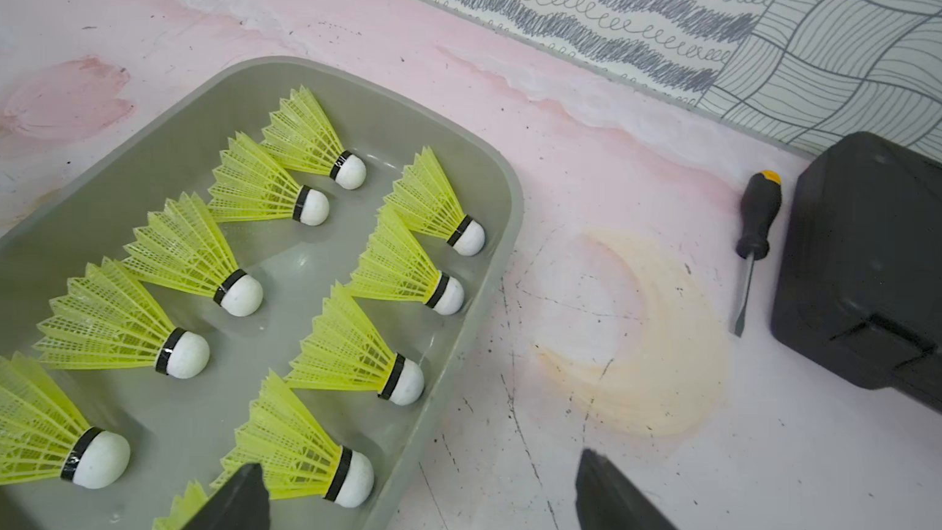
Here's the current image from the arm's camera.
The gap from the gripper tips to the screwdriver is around 15.5in.
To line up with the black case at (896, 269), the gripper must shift right.
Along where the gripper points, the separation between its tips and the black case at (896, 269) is 6.7in.
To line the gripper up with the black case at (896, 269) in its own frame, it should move 12.0in right and 1.6in down.
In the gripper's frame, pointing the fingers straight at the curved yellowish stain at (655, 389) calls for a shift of 6.3in right and 4.6in down.
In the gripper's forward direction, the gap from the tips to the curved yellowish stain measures 5.9in.
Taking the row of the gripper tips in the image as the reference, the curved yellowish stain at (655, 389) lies above it.
